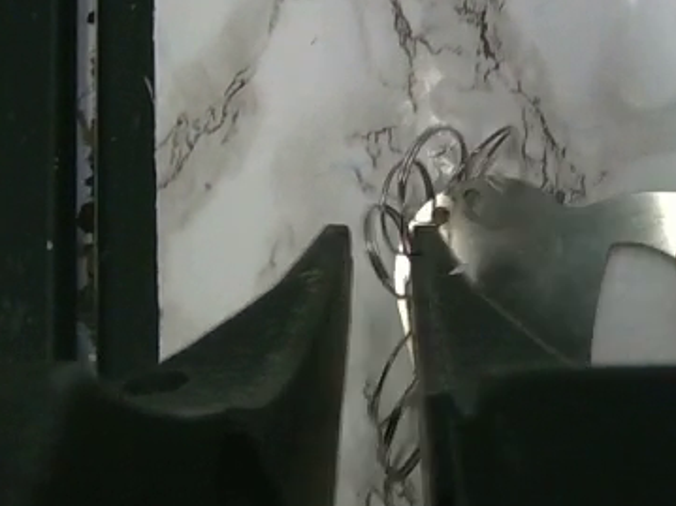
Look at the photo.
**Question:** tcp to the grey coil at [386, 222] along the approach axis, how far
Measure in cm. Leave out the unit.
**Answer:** 2.3

